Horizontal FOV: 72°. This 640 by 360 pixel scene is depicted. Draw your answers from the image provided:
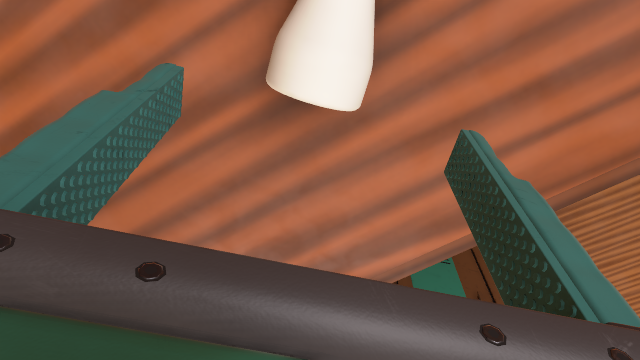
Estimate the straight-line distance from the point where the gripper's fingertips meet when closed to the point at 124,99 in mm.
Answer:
88

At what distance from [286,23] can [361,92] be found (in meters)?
0.053

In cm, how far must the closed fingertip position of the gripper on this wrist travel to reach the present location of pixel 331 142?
9.4

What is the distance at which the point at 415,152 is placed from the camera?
0.302 meters

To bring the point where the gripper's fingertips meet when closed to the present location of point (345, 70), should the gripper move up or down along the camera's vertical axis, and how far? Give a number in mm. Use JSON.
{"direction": "up", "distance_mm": 28}

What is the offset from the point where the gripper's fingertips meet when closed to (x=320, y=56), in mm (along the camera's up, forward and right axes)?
(34, 11, 0)

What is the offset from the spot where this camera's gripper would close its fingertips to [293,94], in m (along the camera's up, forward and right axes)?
(0.017, 0.020, -0.014)

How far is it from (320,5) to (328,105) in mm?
49

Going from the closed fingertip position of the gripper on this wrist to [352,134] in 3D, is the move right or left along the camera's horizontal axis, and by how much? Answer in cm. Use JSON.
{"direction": "right", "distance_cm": 2.2}

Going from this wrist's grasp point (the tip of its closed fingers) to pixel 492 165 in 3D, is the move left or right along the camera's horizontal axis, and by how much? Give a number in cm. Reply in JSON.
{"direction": "right", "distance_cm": 6.8}

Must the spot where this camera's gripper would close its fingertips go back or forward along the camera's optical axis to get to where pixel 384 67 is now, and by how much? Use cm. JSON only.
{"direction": "forward", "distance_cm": 6.7}

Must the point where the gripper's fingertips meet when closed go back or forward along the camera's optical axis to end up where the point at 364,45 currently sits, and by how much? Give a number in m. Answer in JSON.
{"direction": "forward", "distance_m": 0.020}

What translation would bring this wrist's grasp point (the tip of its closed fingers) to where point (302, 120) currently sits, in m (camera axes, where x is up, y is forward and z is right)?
(0.012, 0.087, -0.012)

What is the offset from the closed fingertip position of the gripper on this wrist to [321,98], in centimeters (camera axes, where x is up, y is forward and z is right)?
(1.4, 1.8, 0.0)

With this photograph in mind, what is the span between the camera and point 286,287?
0.075 metres

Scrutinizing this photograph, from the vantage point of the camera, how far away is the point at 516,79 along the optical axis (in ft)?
0.902

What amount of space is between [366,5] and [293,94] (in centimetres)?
5.8

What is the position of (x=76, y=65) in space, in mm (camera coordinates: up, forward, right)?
(73, 280, -155)

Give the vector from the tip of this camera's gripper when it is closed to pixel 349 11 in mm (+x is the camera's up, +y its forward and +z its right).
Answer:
(56, 11, 14)

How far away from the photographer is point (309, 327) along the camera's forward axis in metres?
0.068
